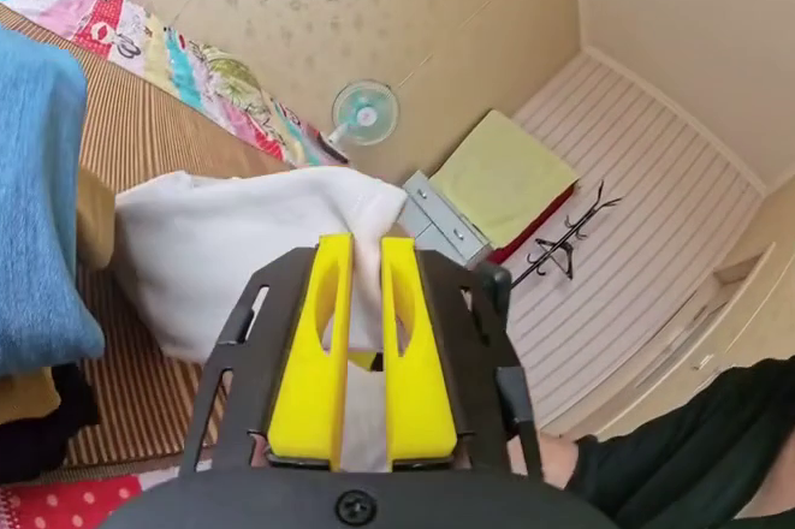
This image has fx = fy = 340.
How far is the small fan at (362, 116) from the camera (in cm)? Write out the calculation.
Actual size ≈ 34.7 cm
Endpoints: (362, 81), (362, 146)
Apparent size = 146 − 81 = 65 px
Distance from the camera = focal length × actual size / apparent size = 340 × 34.7 / 65 = 181.5 cm
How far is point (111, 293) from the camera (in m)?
0.286
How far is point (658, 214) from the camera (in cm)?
218.3
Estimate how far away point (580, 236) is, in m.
2.465
